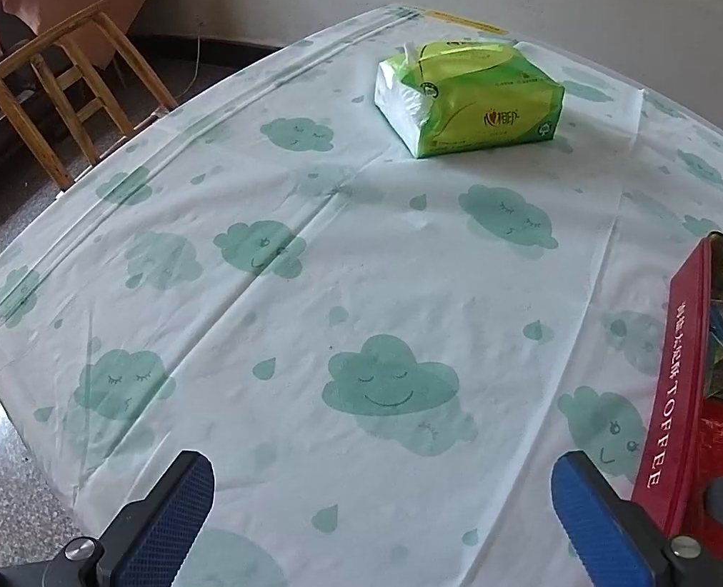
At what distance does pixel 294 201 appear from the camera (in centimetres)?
30.2

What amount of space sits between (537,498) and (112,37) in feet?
3.869

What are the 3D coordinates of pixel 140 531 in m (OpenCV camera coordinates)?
(-0.045, 0.046, 0.071)

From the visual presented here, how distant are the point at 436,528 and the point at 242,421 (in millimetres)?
108

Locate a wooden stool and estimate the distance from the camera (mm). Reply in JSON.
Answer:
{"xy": [65, 77], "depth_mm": 755}

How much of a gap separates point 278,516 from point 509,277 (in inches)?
7.38

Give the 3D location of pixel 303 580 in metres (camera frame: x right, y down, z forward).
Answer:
(-0.027, 0.125, 0.163)

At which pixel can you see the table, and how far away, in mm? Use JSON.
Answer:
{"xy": [315, 277], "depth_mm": 262}

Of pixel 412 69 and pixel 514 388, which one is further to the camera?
pixel 412 69

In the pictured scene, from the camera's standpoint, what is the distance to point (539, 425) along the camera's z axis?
0.203 m

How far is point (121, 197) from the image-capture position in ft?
1.045

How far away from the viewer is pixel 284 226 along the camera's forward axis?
288 mm

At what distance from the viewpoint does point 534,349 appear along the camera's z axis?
0.753 feet

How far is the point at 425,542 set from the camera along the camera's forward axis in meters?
0.172

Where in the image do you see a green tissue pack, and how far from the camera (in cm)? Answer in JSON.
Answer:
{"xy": [469, 95], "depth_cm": 30.4}

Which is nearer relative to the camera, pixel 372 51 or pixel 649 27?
pixel 372 51

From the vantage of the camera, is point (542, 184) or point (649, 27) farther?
point (649, 27)

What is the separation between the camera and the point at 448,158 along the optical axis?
1.071 feet

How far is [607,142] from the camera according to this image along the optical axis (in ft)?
1.168

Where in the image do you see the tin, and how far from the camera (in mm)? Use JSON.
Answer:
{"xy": [669, 391], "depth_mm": 191}

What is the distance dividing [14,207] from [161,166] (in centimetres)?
157.0
